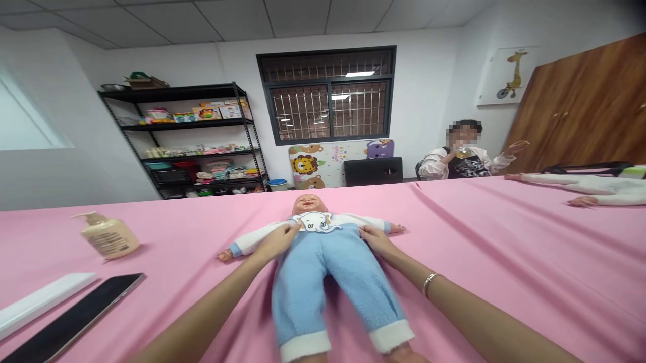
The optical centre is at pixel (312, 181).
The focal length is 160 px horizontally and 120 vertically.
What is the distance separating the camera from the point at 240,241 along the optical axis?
0.419 meters

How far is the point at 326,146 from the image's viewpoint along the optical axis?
228.5cm

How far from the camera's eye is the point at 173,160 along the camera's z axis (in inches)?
91.66

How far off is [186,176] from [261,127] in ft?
4.843

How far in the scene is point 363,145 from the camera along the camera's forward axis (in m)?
2.427

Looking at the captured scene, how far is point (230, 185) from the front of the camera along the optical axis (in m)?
2.441

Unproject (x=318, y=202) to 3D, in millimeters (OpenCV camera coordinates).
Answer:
(18, 87, 492)

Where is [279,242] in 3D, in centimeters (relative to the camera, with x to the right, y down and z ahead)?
(-6.4, 16.1, 31.6)

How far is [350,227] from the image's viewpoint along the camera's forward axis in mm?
384

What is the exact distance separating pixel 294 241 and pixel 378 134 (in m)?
2.637

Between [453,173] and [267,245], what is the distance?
1.494 m

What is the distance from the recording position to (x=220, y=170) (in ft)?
7.804

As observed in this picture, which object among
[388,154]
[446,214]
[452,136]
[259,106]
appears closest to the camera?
[446,214]

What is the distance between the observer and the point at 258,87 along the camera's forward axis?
79.63 inches

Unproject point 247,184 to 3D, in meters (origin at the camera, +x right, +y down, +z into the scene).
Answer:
(-0.959, 0.062, 2.372)

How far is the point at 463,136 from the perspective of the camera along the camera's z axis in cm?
115.7

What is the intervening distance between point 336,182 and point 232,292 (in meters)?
2.341

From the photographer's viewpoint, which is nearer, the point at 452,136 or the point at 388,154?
the point at 452,136

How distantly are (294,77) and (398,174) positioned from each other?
2.346m

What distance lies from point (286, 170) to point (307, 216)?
2.011 metres

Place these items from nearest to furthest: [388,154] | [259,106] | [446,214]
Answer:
[446,214], [259,106], [388,154]

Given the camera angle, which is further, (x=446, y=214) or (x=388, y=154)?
(x=388, y=154)
